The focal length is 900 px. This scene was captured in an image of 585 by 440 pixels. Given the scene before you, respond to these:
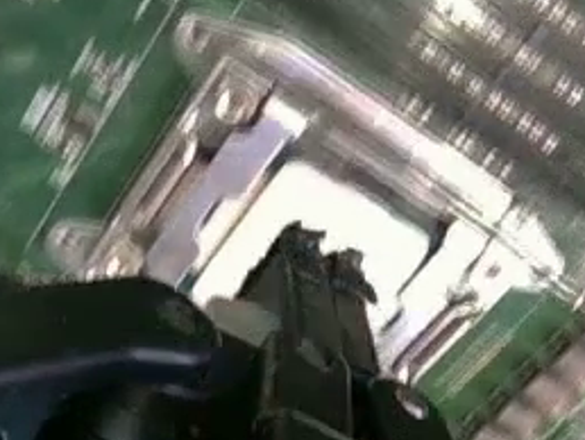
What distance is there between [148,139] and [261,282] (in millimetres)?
57

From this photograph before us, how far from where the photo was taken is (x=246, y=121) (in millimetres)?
188

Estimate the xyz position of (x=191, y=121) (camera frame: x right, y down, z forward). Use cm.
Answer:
(-2.1, -2.0, 18.9)

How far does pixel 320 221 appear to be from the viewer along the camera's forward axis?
19.6cm

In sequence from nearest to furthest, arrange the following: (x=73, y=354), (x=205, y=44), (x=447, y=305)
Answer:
(x=73, y=354) < (x=205, y=44) < (x=447, y=305)

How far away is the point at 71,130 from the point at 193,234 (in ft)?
0.112

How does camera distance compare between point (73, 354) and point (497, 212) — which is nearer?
point (73, 354)

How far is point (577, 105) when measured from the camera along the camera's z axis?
0.629 feet

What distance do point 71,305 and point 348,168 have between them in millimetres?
103

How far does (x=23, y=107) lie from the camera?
192mm

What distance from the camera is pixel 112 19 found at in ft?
0.603

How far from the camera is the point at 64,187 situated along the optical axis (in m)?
0.200

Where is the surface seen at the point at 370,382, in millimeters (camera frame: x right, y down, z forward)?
(11, 23, 129)

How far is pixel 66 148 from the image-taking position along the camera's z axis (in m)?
0.196

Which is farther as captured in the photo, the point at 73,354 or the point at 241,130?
the point at 241,130

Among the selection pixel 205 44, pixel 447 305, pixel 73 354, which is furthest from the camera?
pixel 447 305

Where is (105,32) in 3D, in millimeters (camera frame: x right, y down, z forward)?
(-38, -37, 185)

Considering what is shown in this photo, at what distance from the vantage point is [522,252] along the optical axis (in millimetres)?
207

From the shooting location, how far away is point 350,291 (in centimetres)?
15.1

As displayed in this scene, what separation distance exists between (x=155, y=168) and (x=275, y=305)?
0.064 m

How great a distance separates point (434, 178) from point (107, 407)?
0.371 feet

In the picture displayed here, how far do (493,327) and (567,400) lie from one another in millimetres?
30
